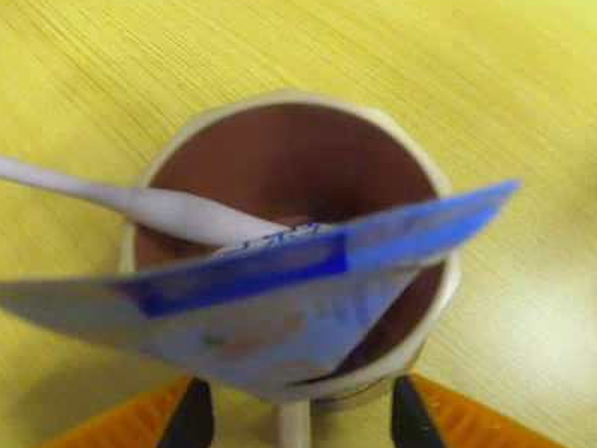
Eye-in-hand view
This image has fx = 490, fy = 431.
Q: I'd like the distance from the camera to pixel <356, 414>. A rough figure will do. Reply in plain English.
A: 21 cm, roughly.
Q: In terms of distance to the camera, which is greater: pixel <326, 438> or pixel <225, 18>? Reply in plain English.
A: Pixel <225, 18> is the more distant one.
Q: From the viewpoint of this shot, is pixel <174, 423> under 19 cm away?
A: Yes
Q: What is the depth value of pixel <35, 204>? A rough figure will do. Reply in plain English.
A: Maybe 24 cm.
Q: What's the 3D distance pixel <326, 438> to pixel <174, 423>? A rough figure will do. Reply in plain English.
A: Looks like 11 cm.
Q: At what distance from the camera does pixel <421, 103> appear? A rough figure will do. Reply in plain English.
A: About 25 cm.
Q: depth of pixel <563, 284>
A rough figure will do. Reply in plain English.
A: I'd say 22 cm.
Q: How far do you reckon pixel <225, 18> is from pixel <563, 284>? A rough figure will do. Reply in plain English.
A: Just about 26 cm.
